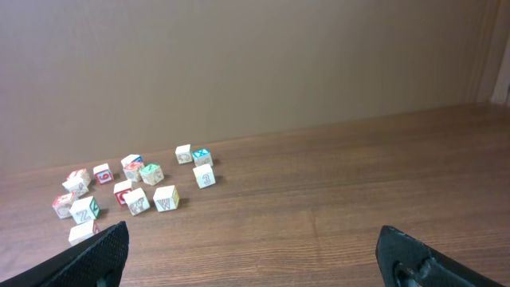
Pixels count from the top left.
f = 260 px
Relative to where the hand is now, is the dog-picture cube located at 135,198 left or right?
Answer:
Hmm, left.
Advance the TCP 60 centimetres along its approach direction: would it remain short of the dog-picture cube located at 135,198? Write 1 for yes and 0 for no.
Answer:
0
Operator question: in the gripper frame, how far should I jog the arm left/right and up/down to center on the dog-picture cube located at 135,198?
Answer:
Move 19.2 centimetres to the left and 18.5 centimetres down.
